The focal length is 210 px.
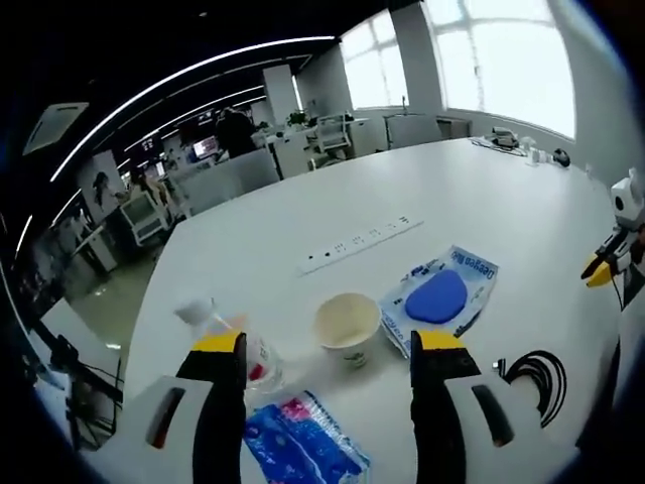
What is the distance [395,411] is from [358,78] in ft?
15.06

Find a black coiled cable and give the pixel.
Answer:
(539, 375)

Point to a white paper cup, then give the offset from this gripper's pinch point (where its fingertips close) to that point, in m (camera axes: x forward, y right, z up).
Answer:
(348, 325), offset (0.116, 0.026, -0.051)

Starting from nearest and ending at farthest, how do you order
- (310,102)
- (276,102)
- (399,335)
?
(399,335) < (276,102) < (310,102)

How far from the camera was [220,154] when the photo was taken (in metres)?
2.75

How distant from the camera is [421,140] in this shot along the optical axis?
129.3cm

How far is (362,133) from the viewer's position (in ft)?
10.01

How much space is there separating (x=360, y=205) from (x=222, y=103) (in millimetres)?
5982

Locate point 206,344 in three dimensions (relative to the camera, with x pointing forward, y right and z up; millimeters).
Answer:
(81, -59, -50)

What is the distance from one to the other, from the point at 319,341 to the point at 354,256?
232 millimetres

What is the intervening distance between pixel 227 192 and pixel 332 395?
36.95 inches

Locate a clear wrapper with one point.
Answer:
[440, 298]

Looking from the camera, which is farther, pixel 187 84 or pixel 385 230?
pixel 187 84

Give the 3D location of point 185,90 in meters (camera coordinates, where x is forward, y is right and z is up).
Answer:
(3.330, -3.501, 3.666)

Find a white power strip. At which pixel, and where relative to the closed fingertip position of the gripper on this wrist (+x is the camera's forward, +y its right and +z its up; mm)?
[360, 242], offset (311, 67, 46)

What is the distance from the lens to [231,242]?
0.54 m

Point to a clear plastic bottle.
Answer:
[264, 367]

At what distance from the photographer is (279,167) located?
2.83 m

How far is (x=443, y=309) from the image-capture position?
0.832 feet

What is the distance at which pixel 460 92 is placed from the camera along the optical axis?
5.670 feet

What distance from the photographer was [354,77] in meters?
3.35

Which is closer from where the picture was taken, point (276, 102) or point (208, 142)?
point (208, 142)

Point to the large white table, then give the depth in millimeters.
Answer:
(484, 202), 469 millimeters
